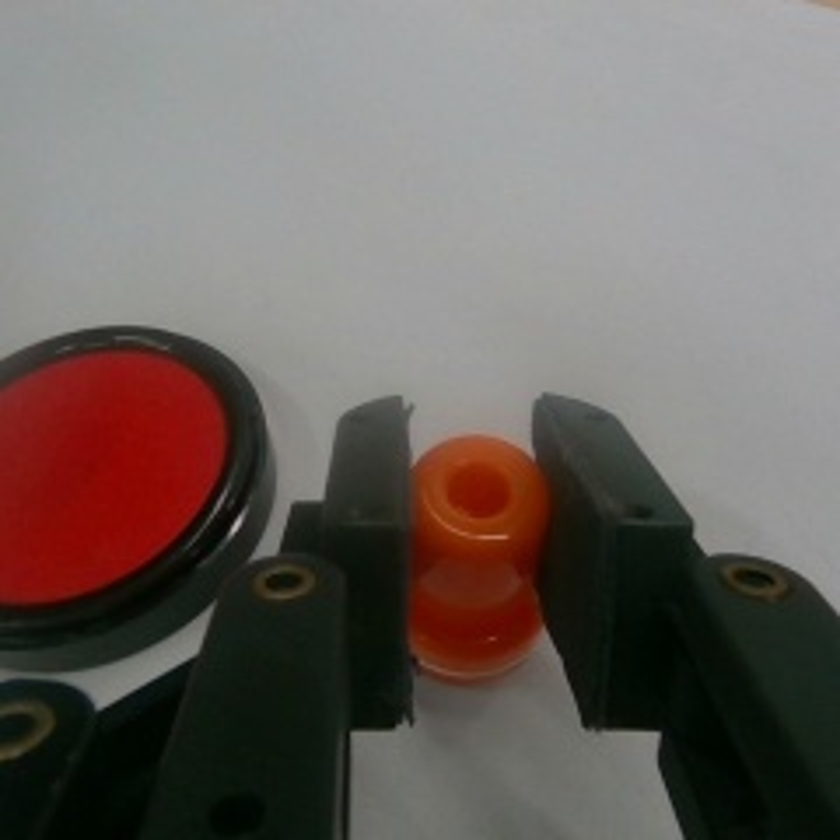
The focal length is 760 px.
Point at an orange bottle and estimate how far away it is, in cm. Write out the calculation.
Pixel: (481, 495)
Edges: (476, 677), (482, 436)
Span in the image = sqrt((482 - 476)^2 + (677 - 436)^2) = 241 px
Physical span ≈ 3.1 cm
Distance from the camera = focal length * physical span / span in the image = 760 * 3.1 / 241 = 9.8 cm
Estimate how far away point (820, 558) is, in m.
0.127
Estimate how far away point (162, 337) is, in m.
0.154
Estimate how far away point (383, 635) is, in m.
0.074
